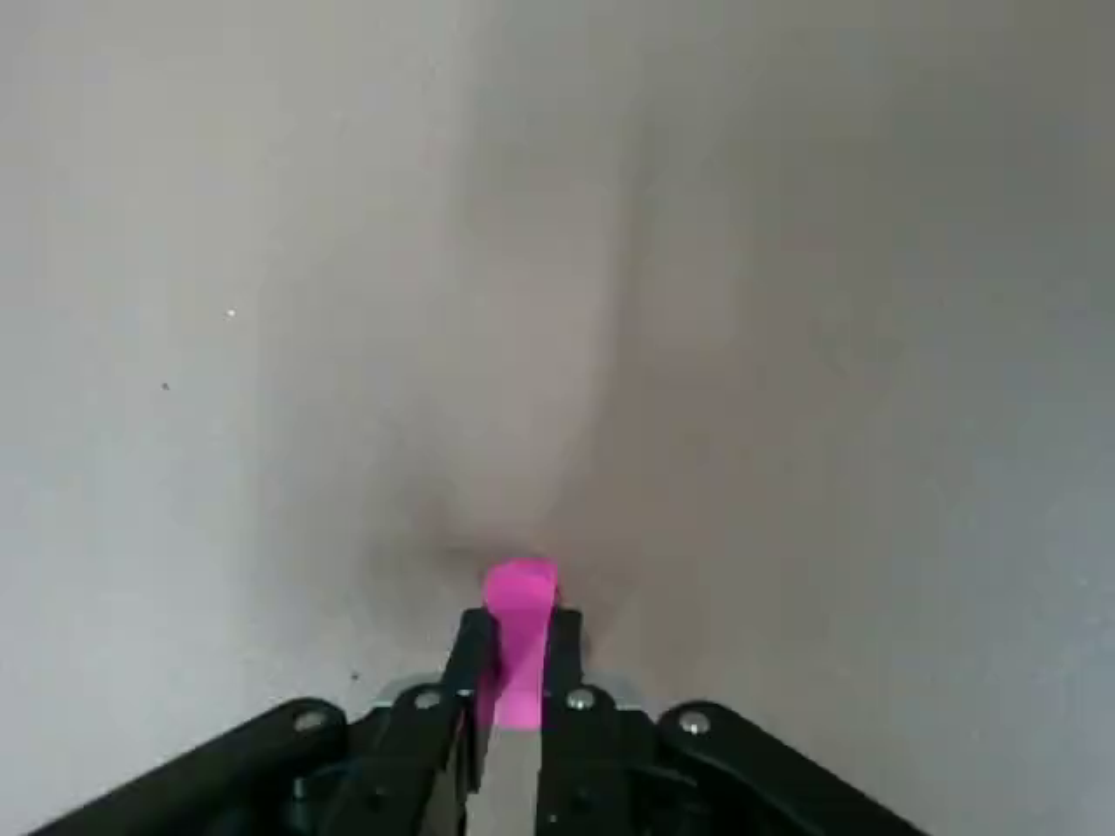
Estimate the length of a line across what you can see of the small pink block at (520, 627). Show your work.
Physical size: about 3.9 cm
Endpoints: (520, 559), (520, 728)
Size in the image = 728 - 559 = 169 px
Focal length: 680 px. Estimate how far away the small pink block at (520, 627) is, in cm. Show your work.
Depth = focal length * physical size / size in the image = 680 * 3.9 / 169 = 15.7 cm
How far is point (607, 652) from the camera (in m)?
0.167
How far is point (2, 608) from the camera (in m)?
0.170
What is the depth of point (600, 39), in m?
0.148
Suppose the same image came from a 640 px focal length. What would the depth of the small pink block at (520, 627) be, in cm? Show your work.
Depth = focal length * physical size / size in the image = 640 * 3.9 / 169 = 14.8 cm
